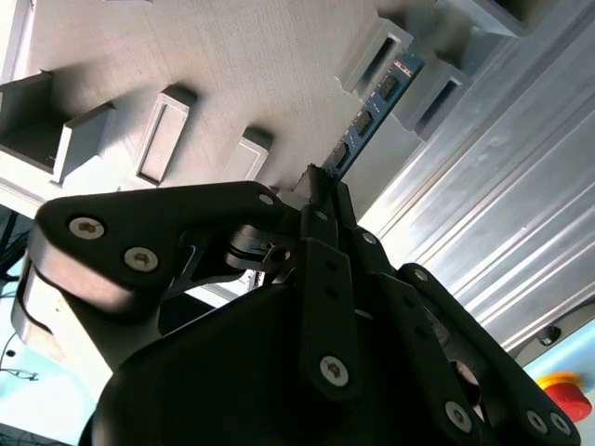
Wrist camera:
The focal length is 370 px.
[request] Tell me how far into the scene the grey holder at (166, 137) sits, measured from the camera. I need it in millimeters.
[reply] About 204 mm
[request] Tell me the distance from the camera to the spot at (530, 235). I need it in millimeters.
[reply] About 246 mm
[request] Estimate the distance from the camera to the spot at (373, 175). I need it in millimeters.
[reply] About 222 mm
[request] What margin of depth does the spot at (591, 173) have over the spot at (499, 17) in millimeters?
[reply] About 78 mm
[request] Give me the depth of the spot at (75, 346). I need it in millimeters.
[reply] About 74 mm
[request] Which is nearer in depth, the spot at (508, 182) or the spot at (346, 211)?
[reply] The spot at (346, 211)
